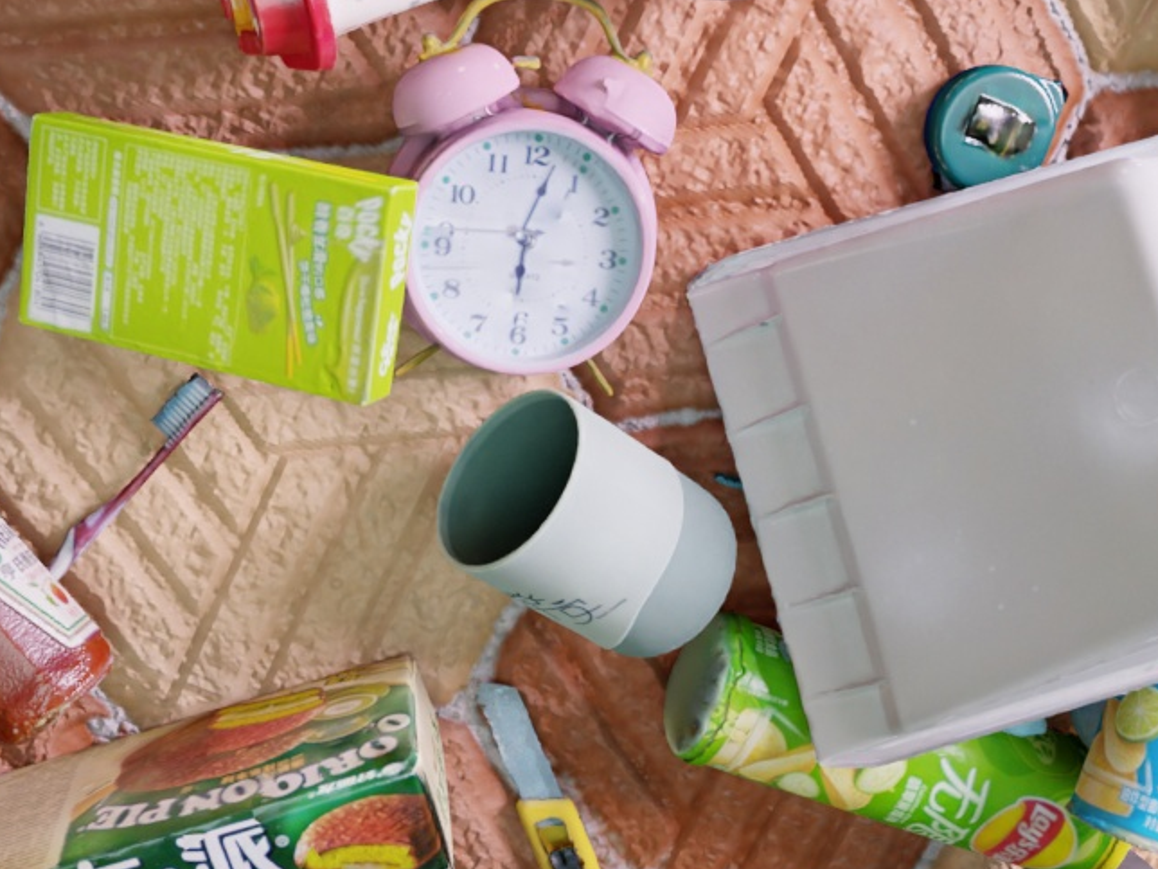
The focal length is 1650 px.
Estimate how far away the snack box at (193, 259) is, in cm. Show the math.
Endpoints: (24, 221), (404, 297)
Actual size ≈ 15.1 cm
Size in pixels = √((404 - 24)² + (297 - 221)²) = 388 px
Distance from the camera = focal length · actual size / size in pixels = 1650 · 15.1 / 388 = 64.2 cm
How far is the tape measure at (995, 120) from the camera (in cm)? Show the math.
Endpoints: (924, 118), (1060, 118)
Actual size ≈ 5.7 cm
Size in pixels = 1060 - 924 = 136 px
Distance from the camera = focal length · actual size / size in pixels = 1650 · 5.7 / 136 = 69.2 cm
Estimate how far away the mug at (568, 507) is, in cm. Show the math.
Endpoints: (463, 446), (719, 609)
Actual size ≈ 12.9 cm
Size in pixels = √((719 - 463)² + (609 - 446)²) = 303 px
Distance from the camera = focal length · actual size / size in pixels = 1650 · 12.9 / 303 = 70.2 cm
